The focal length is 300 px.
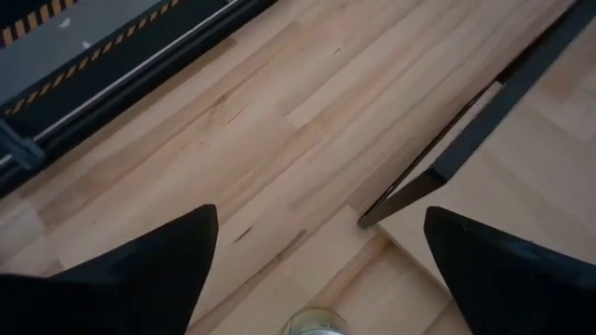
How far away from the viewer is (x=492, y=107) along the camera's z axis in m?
0.147

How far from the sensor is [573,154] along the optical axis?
0.283m

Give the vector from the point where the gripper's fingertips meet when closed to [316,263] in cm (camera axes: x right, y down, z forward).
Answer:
(0.6, 7.4, 18.9)

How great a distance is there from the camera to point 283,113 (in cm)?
34.7

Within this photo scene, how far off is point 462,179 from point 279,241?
0.604 feet

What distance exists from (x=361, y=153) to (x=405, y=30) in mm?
178

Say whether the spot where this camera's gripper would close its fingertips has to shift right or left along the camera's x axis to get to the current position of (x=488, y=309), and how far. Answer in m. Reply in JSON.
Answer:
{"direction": "right", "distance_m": 0.039}

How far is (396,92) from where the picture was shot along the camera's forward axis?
0.354 m

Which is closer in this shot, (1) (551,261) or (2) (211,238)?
(1) (551,261)

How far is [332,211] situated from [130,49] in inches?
11.85

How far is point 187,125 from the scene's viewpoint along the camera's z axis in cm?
34.2

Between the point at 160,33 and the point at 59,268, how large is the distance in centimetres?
27.7

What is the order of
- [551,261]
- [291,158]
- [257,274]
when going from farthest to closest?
1. [291,158]
2. [257,274]
3. [551,261]

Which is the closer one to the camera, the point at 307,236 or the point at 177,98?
the point at 307,236

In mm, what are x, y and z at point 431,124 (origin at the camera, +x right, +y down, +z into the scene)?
(149, -53, 342)

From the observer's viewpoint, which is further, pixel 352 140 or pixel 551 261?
pixel 352 140

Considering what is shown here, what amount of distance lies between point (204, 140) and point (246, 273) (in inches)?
5.95

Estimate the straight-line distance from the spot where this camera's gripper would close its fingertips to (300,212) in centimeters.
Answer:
20.6

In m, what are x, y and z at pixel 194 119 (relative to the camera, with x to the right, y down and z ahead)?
(-0.121, -0.058, 0.344)

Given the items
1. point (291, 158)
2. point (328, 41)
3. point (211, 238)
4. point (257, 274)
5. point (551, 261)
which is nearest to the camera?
point (551, 261)

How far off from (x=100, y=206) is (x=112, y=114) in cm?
10.4

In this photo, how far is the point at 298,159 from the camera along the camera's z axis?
1.085 feet

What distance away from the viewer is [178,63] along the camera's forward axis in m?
0.355

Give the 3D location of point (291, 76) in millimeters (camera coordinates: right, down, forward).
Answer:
(-10, -112, 360)

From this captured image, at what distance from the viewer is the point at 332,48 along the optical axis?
0.371m

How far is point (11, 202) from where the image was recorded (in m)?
0.311

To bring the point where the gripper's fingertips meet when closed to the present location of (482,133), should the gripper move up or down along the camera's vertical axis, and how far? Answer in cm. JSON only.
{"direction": "up", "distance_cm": 3.7}
